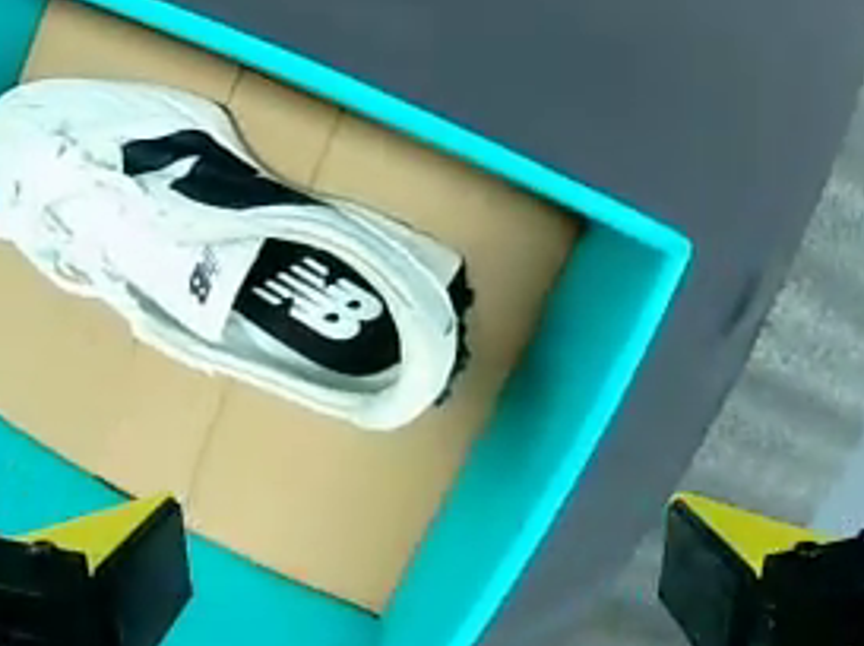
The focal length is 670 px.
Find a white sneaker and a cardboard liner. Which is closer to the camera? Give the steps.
White sneaker: at (232, 254), depth ≈ 27.1 cm
Cardboard liner: at (166, 444), depth ≈ 38.2 cm
Compare the depths: 27.1 < 38.2
Answer: white sneaker
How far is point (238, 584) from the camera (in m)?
0.36
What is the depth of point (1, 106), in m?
0.30
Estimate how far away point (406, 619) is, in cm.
33.4
